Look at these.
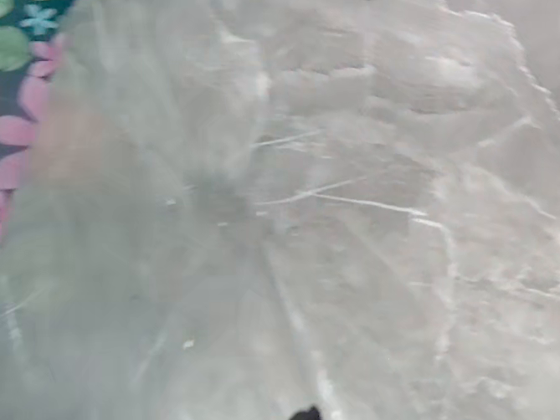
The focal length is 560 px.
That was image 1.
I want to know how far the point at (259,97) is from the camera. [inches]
16.3 in

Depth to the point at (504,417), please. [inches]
9.3 in

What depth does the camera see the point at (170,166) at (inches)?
19.1 in

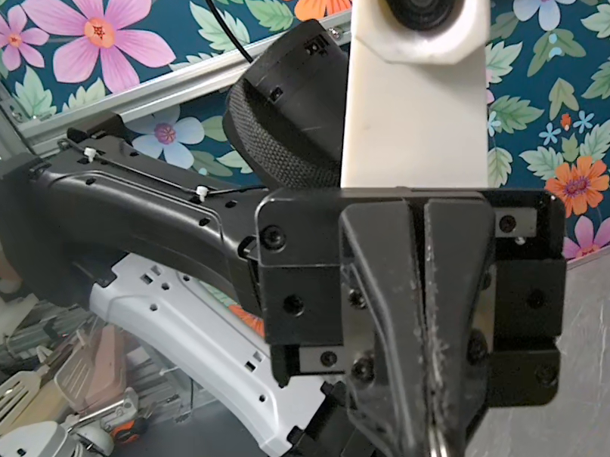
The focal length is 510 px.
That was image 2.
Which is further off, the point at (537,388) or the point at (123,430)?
The point at (123,430)

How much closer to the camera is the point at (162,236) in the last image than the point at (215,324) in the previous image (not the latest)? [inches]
2.2 in

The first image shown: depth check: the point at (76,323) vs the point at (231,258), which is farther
The point at (76,323)

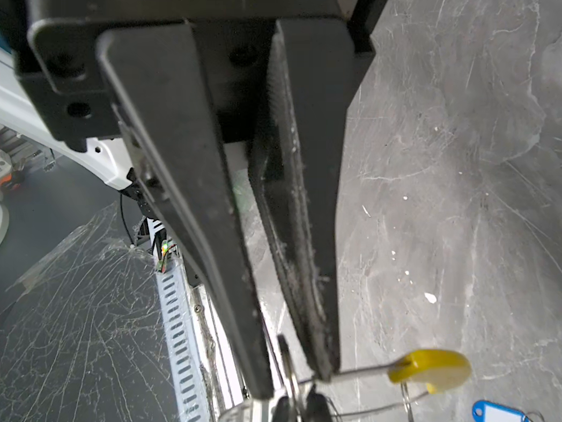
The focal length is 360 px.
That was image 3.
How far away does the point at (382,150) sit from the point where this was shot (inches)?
19.2 in

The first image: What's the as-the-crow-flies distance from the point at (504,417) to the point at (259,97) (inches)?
10.3 in

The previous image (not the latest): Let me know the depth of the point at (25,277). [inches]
17.3 in

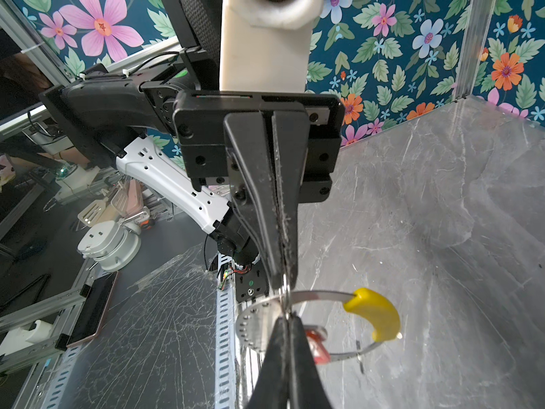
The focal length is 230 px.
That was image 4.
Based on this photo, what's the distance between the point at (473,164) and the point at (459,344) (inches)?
15.2 in

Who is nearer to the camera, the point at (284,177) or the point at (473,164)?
The point at (284,177)

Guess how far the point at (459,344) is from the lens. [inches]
12.9 in

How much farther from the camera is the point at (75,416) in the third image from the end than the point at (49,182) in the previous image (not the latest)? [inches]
6.9 in

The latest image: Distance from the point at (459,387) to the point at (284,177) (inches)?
15.6 in

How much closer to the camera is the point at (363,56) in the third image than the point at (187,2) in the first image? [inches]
16.0 in

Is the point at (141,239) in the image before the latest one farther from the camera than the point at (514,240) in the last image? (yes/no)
Yes

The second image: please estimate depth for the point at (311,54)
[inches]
9.3 in

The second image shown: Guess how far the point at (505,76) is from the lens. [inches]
25.3 in

